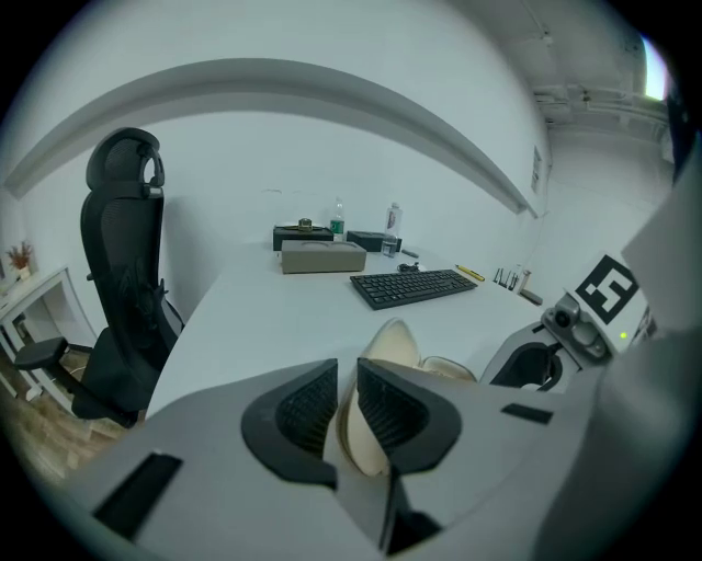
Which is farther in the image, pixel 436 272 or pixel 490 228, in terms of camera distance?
pixel 490 228

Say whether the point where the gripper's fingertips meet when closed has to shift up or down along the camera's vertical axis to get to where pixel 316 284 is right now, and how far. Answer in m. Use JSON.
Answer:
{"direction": "up", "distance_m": 0.040}

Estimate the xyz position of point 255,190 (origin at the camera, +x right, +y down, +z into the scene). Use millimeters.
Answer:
(-404, -377, 591)

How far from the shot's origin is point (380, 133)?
65.1cm

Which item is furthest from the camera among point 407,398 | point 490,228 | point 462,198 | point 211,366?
point 490,228

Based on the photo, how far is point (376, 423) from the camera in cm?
8.1

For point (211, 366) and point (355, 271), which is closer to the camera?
point (211, 366)

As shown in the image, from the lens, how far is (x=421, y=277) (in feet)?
1.571

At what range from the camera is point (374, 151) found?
0.689 meters

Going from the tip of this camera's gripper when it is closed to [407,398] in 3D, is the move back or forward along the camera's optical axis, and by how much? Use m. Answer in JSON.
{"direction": "back", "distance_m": 0.046}

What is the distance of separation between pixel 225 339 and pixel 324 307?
0.598ft

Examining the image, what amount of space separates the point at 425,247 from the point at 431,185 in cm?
40.5

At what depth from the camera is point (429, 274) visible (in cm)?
51.3

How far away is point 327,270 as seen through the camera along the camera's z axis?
47.0cm

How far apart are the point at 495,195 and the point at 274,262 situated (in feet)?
6.196

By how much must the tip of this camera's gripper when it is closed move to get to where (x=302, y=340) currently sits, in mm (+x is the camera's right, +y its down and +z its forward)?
(-82, 40, 127)

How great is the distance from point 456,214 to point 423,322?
3.732 ft

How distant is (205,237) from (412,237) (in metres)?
1.119

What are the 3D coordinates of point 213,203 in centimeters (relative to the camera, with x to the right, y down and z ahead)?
(-57.9, -32.0, 54.1)

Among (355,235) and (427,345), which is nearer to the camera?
(427,345)

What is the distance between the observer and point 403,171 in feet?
2.573

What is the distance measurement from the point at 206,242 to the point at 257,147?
46.4cm

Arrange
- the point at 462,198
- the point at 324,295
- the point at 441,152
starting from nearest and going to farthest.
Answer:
the point at 324,295
the point at 441,152
the point at 462,198

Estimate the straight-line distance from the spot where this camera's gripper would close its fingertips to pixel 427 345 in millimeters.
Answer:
197

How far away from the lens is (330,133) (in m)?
0.588

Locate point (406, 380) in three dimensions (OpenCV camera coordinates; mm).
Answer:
(28, 52, 75)

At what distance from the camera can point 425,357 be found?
0.750ft
